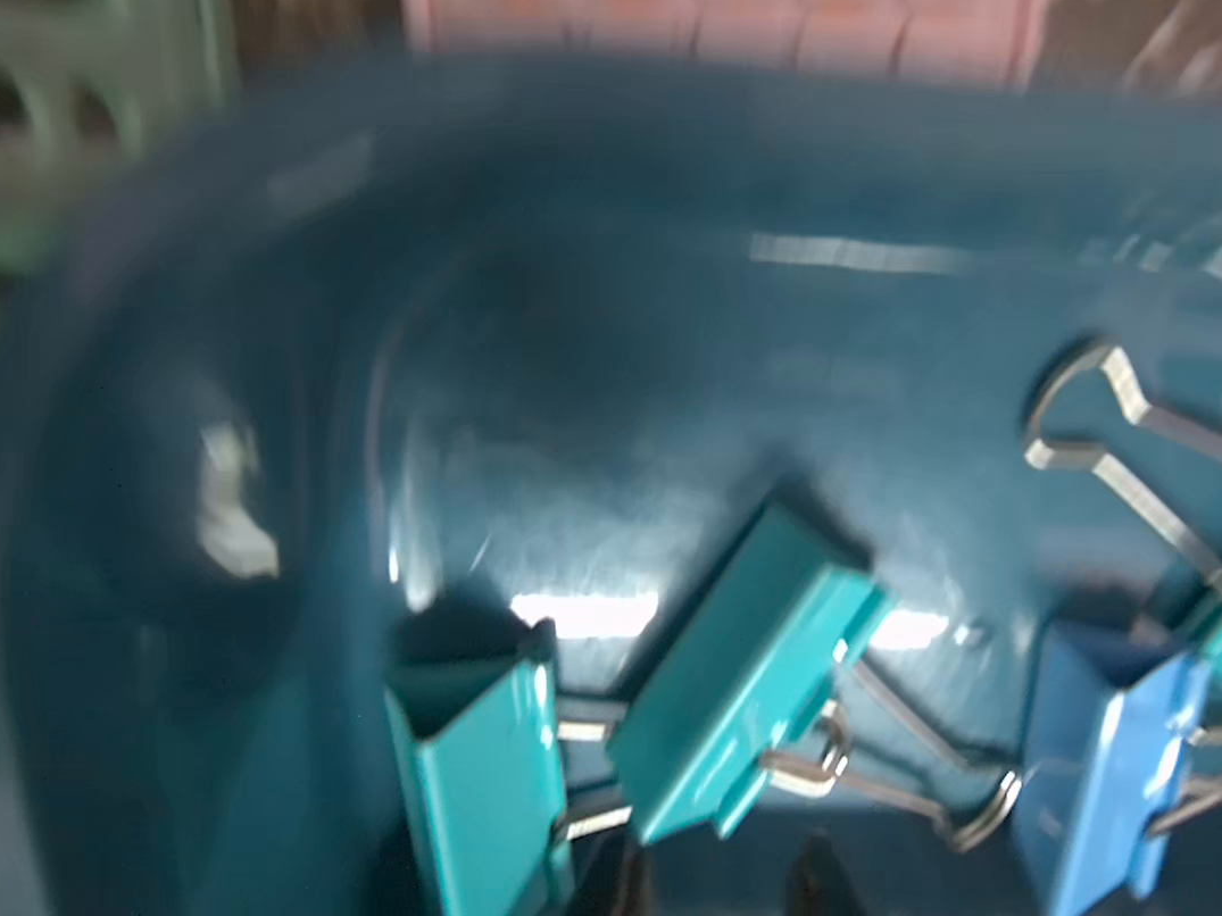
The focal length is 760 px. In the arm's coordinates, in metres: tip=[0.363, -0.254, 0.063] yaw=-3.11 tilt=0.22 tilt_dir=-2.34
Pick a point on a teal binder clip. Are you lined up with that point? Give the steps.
Teal binder clip: pixel (736, 691)
Where the gripper would land: (681, 686)
Offset right in the picture: about 0.009 m
Offset up in the picture: about 0.001 m
Picture right, in the arm's axes = (cos(yaw), sin(yaw)) = (cos(-3.11), sin(-3.11)) = (-1.000, -0.032)
Picture up, in the arm's axes = (-sin(yaw), cos(yaw)) = (0.032, -1.000)
Move = offset right * picture right + offset up * picture up = 0.009 * (-1.000, -0.032) + 0.001 * (0.032, -1.000) = (-0.009, -0.001) m
Target = tip + move = (0.363, -0.254) + (-0.009, -0.001) = (0.354, -0.255) m
Length of the move = sqrt((-0.009)^2 + (-0.001)^2) = 0.009 m
Lined up (within 0.02 m)? 0.009 < 0.02, so yes
